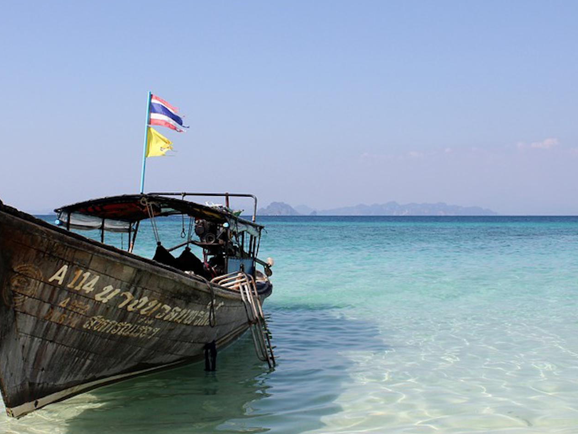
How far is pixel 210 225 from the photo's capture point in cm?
1204

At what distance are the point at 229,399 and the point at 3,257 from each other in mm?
3315

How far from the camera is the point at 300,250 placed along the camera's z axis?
34687 millimetres

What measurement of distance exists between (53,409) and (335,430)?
311cm

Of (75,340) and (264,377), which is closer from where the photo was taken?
(75,340)

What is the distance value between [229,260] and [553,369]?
572 centimetres

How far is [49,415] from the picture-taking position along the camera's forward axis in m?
6.45

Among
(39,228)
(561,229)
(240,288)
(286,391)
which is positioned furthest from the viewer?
(561,229)

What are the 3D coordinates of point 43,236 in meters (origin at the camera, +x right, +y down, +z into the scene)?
(-2.10, 0.16, 5.15)

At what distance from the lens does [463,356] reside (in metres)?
9.44

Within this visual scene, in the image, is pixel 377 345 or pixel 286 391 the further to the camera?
pixel 377 345

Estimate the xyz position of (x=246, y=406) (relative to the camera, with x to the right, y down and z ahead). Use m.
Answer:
(-0.49, 2.15, 6.96)

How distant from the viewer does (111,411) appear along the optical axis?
21.6 feet

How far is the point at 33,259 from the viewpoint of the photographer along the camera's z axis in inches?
204

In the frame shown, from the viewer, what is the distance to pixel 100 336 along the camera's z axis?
6153 mm

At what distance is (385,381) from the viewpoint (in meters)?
8.00

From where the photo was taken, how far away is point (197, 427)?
6.20 meters

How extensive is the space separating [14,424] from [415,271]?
717 inches

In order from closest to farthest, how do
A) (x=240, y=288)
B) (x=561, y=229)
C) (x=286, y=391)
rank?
1. (x=286, y=391)
2. (x=240, y=288)
3. (x=561, y=229)

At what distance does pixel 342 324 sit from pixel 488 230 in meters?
61.6

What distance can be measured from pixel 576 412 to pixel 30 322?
18.9 ft

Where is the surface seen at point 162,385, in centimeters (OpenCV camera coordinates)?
(-158, 210, 758)

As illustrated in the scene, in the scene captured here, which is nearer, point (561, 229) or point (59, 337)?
point (59, 337)
